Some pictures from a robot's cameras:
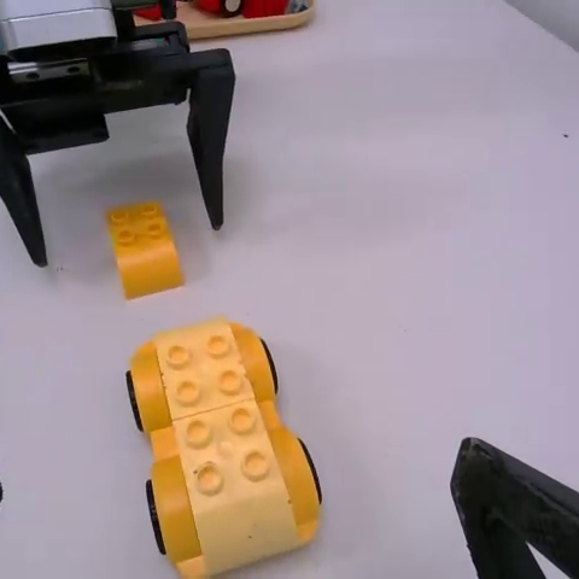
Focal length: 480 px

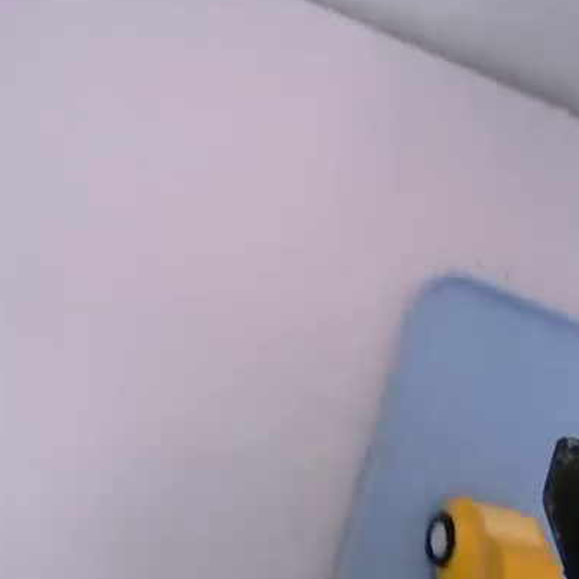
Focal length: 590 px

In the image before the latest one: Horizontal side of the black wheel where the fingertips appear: right
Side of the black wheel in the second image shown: right.
